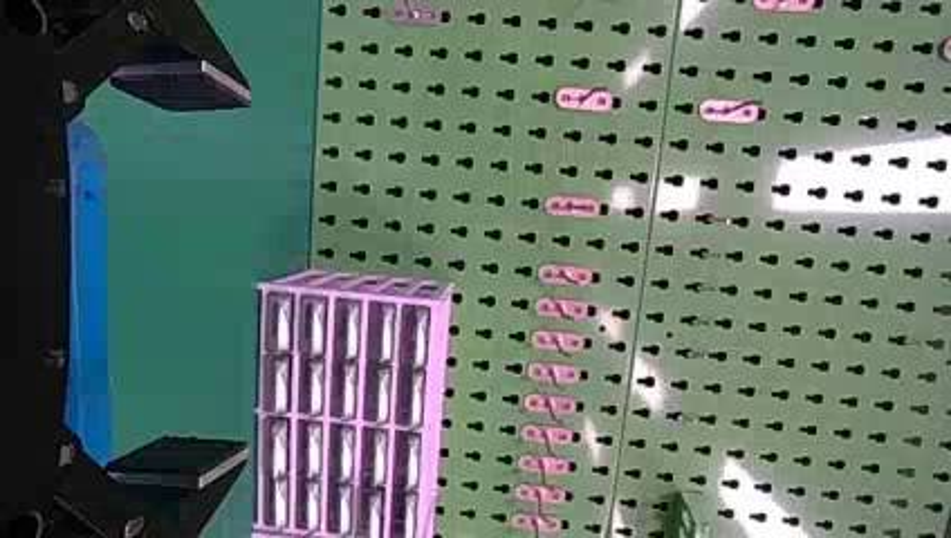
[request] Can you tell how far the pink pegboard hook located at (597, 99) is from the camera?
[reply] 67.5 cm.
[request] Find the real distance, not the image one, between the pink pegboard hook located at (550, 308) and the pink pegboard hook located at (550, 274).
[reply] 5.0 cm.
